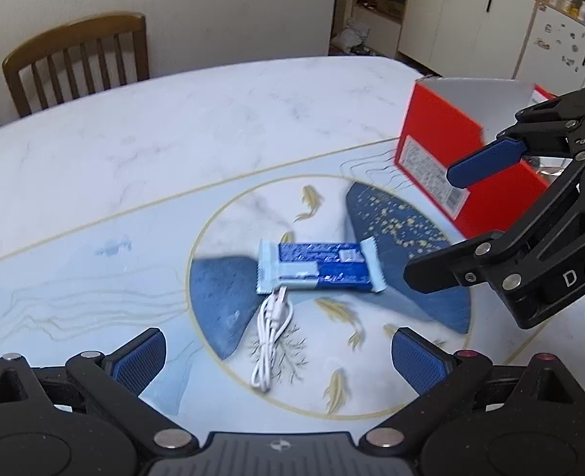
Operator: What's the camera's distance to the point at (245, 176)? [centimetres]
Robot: 37.0 cm
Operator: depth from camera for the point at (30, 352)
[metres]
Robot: 0.218 m
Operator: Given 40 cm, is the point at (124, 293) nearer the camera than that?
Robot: yes
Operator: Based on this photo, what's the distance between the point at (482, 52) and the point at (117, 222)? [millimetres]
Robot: 2272 mm
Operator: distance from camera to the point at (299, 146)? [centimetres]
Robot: 41.6 cm
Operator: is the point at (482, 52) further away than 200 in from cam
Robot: no
